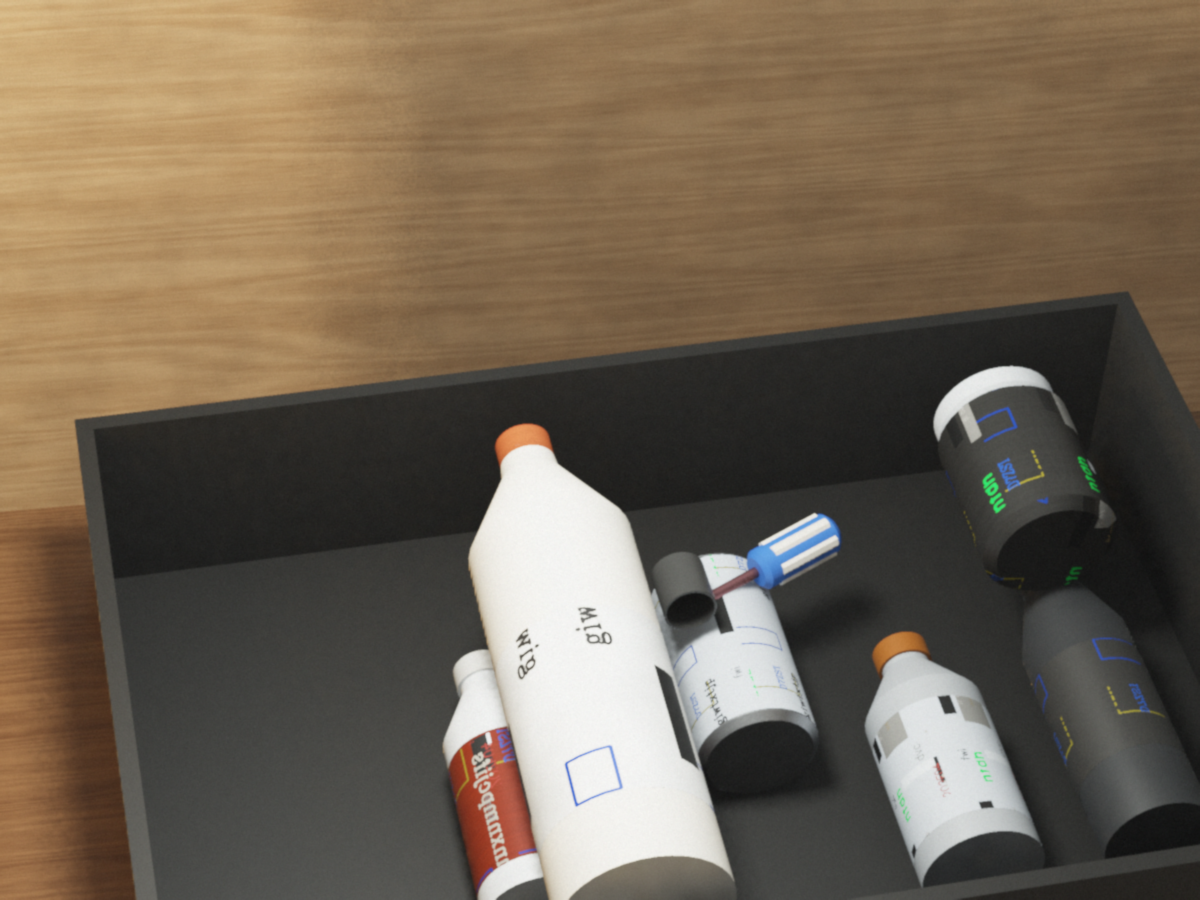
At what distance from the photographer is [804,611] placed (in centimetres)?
169.7

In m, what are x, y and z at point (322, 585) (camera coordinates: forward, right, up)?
(1.700, -0.157, -0.077)

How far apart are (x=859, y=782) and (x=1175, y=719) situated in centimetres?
18.3

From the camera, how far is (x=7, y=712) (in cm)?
162.9

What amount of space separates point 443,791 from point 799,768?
0.620ft

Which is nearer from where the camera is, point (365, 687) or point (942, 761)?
point (942, 761)

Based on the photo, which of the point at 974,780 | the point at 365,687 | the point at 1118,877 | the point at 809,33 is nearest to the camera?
the point at 1118,877

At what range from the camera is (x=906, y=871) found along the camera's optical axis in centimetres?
156.6

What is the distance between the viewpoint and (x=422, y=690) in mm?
1646

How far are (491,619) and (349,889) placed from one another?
0.518 feet

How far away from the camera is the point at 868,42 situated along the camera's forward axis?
79.20 inches

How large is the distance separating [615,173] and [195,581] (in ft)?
1.655

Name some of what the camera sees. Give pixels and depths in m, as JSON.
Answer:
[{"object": "can", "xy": [741, 688], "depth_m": 1.567}, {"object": "cap", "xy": [684, 591], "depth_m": 1.571}]

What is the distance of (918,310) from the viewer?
2.189 metres

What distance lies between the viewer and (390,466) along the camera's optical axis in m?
1.684

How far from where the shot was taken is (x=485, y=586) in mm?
1547

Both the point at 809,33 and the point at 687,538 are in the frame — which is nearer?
the point at 687,538

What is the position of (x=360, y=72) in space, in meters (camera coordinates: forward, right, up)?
(1.966, -0.156, 0.247)
